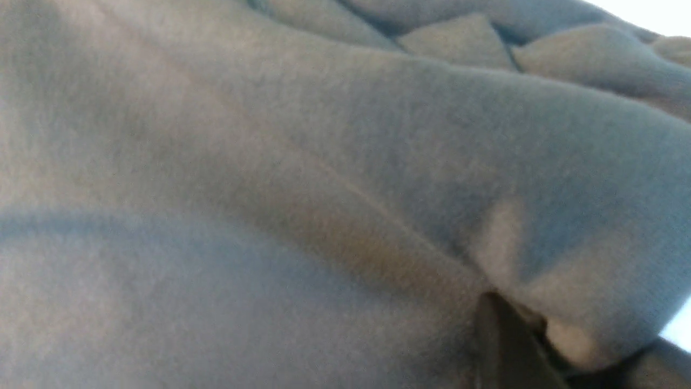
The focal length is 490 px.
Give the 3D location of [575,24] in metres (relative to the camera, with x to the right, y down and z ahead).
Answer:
(0.059, -0.048, 0.131)

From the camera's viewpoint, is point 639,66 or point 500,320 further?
point 639,66

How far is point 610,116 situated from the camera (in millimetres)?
101

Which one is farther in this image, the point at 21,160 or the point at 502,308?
the point at 21,160

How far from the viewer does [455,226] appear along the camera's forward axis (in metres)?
0.110

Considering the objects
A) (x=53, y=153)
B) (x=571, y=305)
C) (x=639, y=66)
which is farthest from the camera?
(x=53, y=153)

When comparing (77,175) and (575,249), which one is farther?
(77,175)

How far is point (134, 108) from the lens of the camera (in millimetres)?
144

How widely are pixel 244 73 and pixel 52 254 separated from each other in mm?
72

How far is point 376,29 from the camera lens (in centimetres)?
13.9

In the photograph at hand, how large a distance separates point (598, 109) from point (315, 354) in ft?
0.274

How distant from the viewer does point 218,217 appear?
13.2 centimetres

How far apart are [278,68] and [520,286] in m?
0.078

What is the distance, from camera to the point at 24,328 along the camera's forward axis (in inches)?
5.21

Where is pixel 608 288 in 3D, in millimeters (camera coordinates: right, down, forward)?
(48, 16, 93)

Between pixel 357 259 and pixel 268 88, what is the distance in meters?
0.049

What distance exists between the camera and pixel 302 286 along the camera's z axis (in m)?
0.122

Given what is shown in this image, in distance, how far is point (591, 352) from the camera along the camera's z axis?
0.094m

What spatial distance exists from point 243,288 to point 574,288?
0.077m

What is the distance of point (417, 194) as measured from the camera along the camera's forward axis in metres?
0.113

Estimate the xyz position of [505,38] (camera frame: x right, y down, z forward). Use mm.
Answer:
(41, -45, 135)

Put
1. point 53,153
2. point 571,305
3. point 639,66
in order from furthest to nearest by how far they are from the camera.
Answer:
point 53,153
point 639,66
point 571,305

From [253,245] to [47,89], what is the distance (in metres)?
0.084
